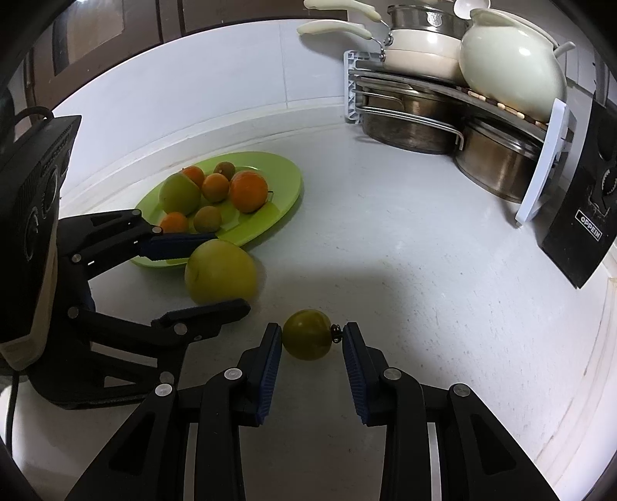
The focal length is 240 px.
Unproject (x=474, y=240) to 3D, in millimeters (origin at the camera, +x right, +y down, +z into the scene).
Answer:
(163, -25, 198)

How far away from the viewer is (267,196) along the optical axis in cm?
23.6

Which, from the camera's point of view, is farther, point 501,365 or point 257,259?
point 257,259

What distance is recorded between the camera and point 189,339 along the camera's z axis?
0.344 ft

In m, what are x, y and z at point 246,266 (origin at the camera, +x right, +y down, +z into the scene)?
(-0.041, 0.001, 0.146)

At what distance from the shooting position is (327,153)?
1.092 feet

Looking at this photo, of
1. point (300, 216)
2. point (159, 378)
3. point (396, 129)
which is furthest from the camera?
point (396, 129)

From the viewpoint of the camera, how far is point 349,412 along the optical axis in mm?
113

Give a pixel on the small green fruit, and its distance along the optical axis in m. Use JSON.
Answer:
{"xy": [307, 334], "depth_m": 0.115}

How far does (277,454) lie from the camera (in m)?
0.098

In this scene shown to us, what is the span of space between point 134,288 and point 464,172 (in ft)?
1.471

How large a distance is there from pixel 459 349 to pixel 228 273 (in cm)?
15.8

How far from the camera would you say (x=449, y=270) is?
175mm

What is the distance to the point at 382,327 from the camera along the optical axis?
14.8 centimetres

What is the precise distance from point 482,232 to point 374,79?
28.4cm

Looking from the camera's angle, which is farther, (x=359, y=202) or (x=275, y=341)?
(x=359, y=202)

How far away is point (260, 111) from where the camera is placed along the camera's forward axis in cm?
38.0

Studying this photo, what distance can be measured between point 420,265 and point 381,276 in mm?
38
